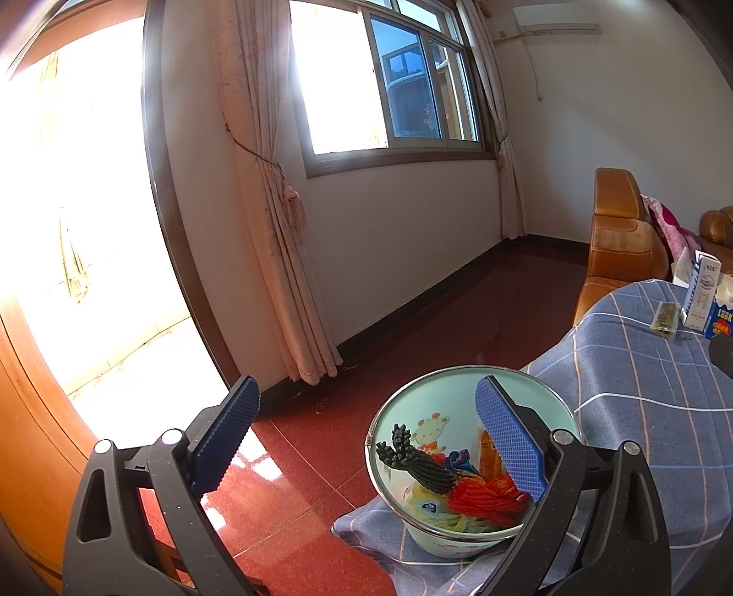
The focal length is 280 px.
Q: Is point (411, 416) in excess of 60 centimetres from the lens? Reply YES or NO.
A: NO
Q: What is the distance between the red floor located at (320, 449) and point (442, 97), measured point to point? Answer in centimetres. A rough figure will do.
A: 213 centimetres
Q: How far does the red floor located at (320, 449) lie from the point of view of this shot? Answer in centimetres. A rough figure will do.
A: 90 centimetres
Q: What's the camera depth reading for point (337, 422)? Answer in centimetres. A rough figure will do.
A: 101 centimetres
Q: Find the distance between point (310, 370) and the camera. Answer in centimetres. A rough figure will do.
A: 103 centimetres
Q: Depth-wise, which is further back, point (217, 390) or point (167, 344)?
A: Point (167, 344)
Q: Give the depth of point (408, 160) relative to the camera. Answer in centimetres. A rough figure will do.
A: 135 centimetres
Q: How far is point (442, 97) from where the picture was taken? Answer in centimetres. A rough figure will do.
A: 152 centimetres
